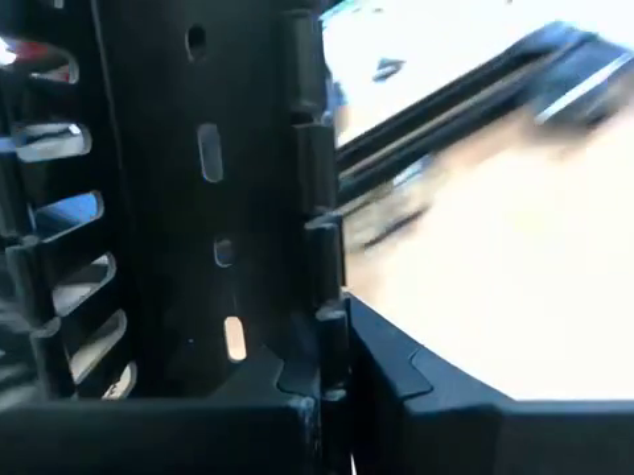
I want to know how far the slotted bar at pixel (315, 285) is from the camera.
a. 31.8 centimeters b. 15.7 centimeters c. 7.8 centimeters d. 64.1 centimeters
c
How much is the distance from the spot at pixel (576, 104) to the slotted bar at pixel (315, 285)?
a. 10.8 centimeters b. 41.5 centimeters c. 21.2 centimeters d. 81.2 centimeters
b
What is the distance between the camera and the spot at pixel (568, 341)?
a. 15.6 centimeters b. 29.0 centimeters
b
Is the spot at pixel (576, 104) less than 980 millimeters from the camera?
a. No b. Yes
b
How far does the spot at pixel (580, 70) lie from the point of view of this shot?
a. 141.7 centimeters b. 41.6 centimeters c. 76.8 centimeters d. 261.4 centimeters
b
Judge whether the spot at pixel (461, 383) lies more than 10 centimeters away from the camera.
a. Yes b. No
b
